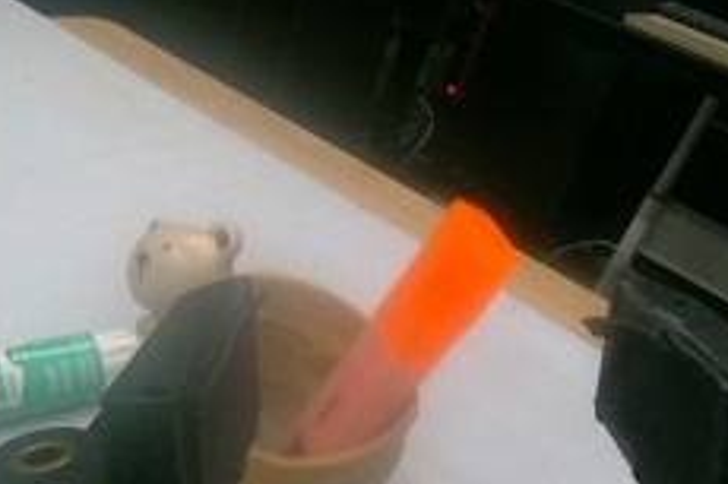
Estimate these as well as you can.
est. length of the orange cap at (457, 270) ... 1.6 in
